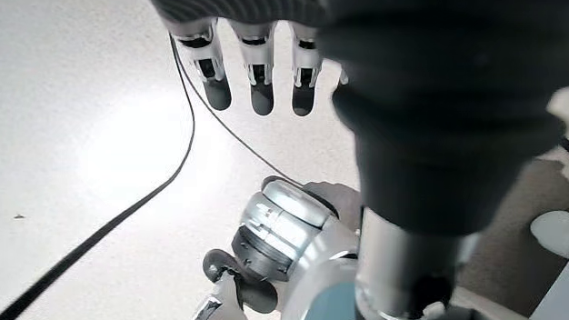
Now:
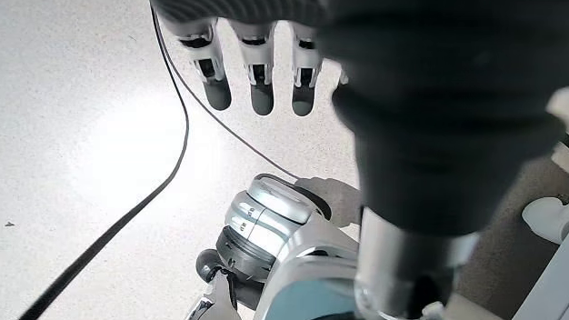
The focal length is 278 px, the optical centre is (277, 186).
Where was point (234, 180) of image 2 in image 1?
[240, 181]
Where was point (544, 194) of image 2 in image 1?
[553, 207]
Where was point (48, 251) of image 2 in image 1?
[56, 244]
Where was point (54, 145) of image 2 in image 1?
[67, 140]
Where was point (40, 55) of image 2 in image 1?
[57, 49]
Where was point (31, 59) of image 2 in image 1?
[47, 53]
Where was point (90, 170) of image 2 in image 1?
[101, 166]
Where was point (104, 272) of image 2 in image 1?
[111, 268]
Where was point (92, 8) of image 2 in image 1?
[110, 6]
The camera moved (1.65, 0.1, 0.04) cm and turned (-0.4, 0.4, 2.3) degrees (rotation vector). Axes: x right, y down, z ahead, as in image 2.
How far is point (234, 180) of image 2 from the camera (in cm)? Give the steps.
Match in image 1: (240, 181)
Lens distortion: small
With the camera's turn undone = (240, 181) rotated by (0.4, -0.4, -2.3) degrees = (238, 181)
Parallax in x = 238 - 234 = 4 px, too small to triangulate
Estimated depth ≈ 65.7 cm
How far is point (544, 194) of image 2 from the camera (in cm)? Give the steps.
Match in image 1: (553, 207)
Lens distortion: small
With the camera's turn undone = (553, 207) rotated by (0.4, -0.4, -2.3) degrees = (550, 194)
Parallax in x = 550 - 544 = 6 px, too small to triangulate
Estimated depth ≈ 68.9 cm
